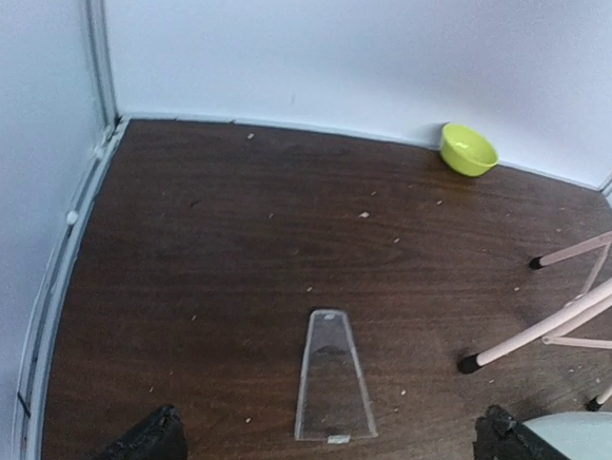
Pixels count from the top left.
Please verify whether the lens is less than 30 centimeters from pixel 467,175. no
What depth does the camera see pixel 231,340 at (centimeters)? about 33.8 centimeters
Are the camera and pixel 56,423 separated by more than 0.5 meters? no
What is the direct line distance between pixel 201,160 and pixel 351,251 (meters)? about 0.243 meters
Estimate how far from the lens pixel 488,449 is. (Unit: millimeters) about 78 millimeters
